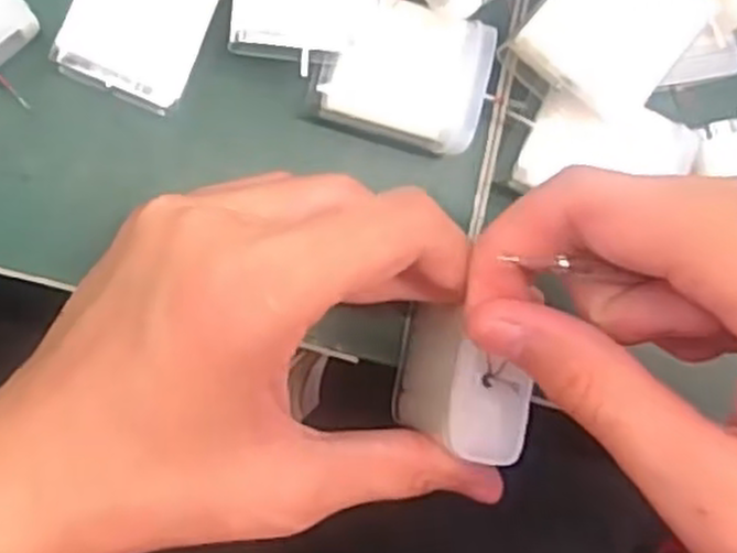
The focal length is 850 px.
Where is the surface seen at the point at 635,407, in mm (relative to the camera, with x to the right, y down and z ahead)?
(54, 27, 200)

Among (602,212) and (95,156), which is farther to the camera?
(95,156)

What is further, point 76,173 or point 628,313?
point 76,173

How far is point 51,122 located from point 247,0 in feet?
0.23

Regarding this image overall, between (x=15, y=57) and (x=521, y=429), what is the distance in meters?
0.18

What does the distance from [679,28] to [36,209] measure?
0.20 metres

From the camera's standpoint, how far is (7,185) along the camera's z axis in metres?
0.24

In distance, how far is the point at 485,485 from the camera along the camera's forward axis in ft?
0.84

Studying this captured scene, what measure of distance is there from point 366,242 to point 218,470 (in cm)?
6.6

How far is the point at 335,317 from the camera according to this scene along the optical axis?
277 millimetres

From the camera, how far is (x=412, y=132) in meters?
0.26

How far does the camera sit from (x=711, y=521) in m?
0.19

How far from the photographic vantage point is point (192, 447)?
0.665 ft

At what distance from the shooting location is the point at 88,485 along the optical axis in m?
0.20

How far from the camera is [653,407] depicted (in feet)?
0.66

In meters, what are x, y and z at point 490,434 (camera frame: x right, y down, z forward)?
(0.029, 0.040, 0.236)

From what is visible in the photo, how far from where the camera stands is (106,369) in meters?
0.20

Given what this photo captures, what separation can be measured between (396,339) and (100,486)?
0.11m

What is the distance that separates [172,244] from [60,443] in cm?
5.7

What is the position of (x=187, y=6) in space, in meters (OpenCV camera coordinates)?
(-0.054, -0.080, 0.241)
